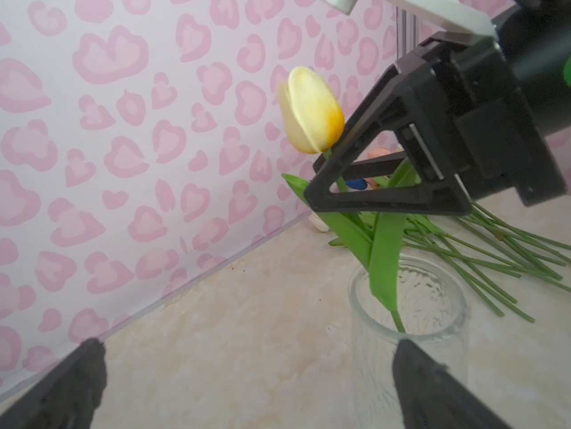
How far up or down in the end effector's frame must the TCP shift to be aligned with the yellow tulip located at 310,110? Up 2.0 in.
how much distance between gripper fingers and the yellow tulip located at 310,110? About 4.3 in.
